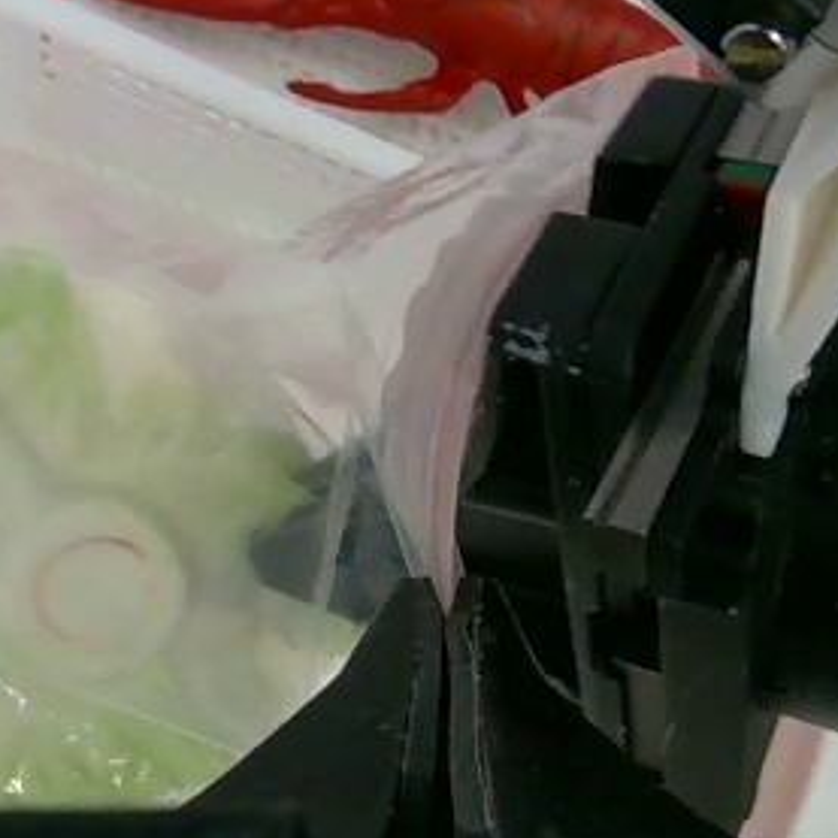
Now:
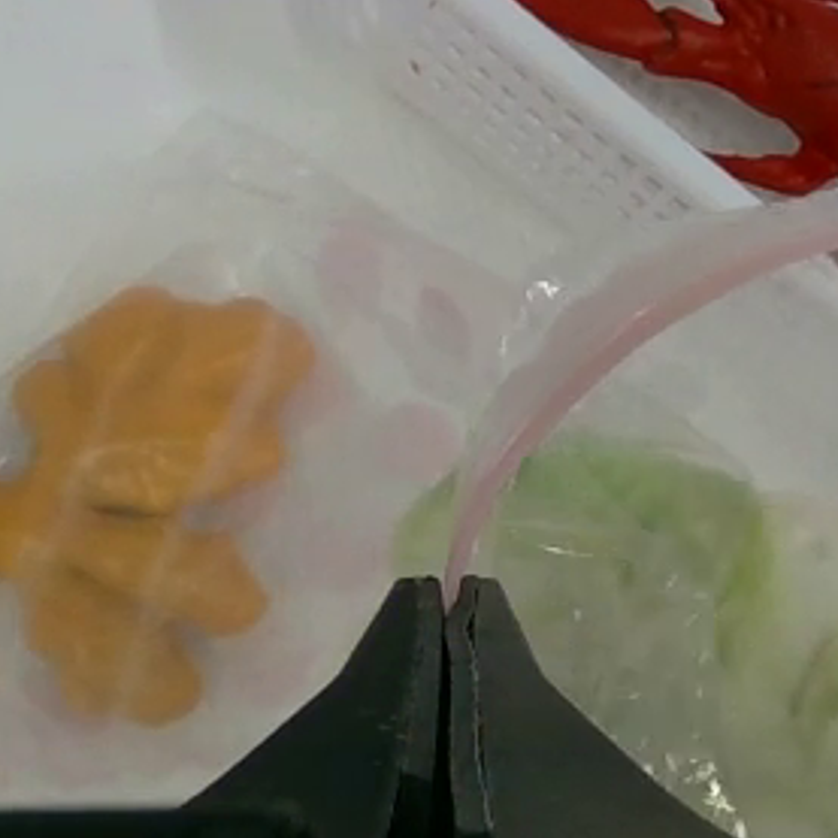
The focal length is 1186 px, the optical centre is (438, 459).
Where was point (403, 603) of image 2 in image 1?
on the gripper
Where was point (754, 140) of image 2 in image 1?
[397, 66]
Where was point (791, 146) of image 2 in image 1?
[430, 67]
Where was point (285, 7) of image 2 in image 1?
out of view
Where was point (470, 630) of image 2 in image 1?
on the gripper
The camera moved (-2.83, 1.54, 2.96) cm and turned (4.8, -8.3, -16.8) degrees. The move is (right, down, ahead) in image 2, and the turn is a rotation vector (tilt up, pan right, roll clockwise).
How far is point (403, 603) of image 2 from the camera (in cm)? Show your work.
Same point in image 1: it moves with the camera, so can't triangulate
Depth by eye ≈ 13.5 cm
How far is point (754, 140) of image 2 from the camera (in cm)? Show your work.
Same point in image 1: (397, 66)
Lens distortion: small
Without the rotation = (397, 66) rotated by (-4.8, 8.3, 16.8) degrees = (666, 198)
Disparity in x = 666 - 754 = -88 px
Pixels from centre = 666 - 438 = 228 px
Depth = (focal length * move right - pixels from centre * move ahead) / disparity = (1186 * (-2.83) - 228 * 2.96) / (-88) = (-3356.38 - 674.88) / (-88) = -4031.26 / (-88) = 45.8 cm
